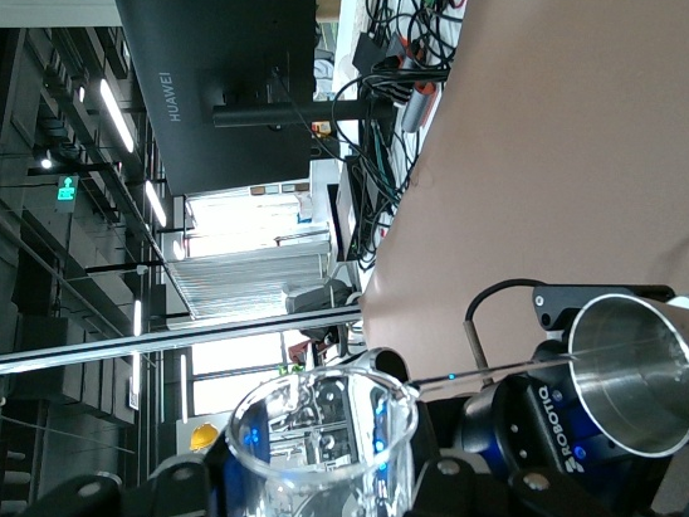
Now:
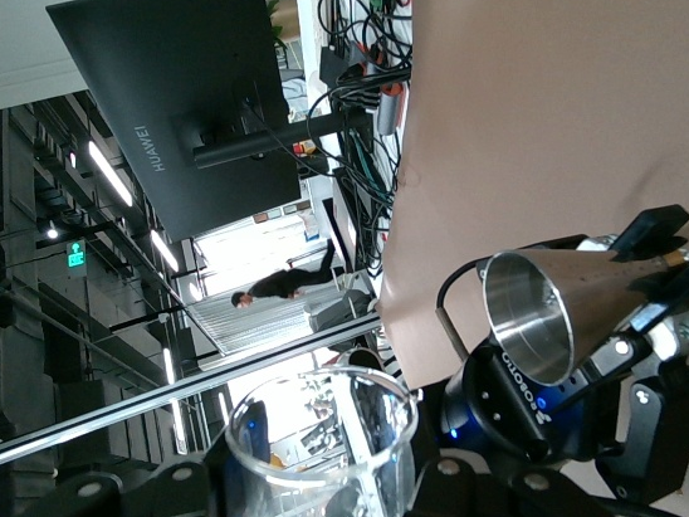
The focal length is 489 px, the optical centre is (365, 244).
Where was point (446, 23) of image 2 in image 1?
[498, 32]
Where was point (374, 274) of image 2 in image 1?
[364, 267]
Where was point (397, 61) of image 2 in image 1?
[437, 61]
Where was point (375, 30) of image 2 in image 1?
[420, 26]
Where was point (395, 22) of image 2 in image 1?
[442, 21]
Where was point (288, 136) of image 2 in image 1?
[310, 113]
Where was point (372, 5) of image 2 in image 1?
[424, 0]
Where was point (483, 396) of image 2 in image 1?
moved
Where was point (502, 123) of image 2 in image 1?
[533, 143]
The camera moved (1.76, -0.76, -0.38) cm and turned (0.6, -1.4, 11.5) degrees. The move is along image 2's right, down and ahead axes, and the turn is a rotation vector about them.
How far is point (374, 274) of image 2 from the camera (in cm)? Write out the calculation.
In image 1: (364, 267)
Lens distortion: small
With the camera's turn undone = (364, 267) rotated by (-0.6, 1.4, -11.5) degrees = (381, 271)
Disparity in x = 381 - 374 = 7 px, too small to triangulate
Estimated depth ≈ 125.1 cm
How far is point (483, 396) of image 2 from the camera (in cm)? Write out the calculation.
In image 1: it moved, so can't triangulate
Estimated depth ≈ 26.8 cm
